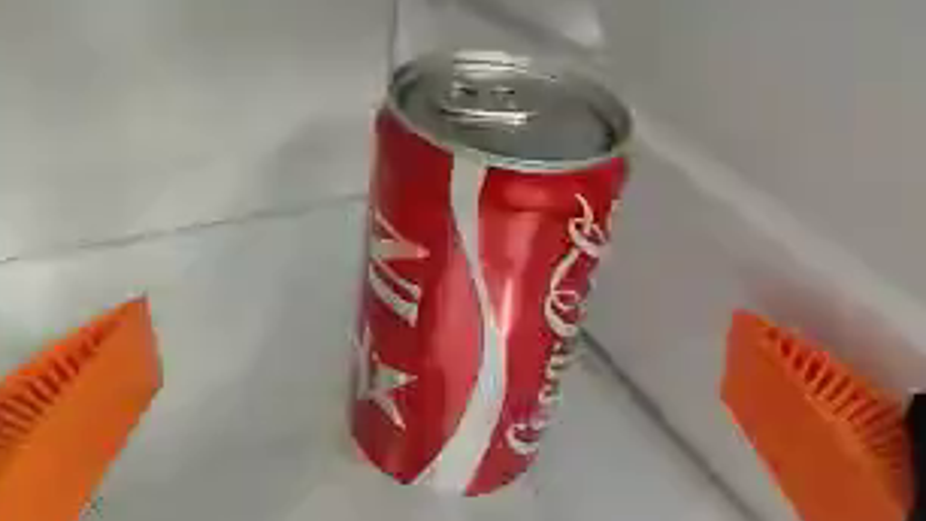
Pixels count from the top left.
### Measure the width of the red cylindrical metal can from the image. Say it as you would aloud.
five centimetres

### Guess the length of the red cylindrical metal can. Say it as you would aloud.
eleven centimetres

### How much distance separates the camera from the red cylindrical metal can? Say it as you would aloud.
fifteen centimetres

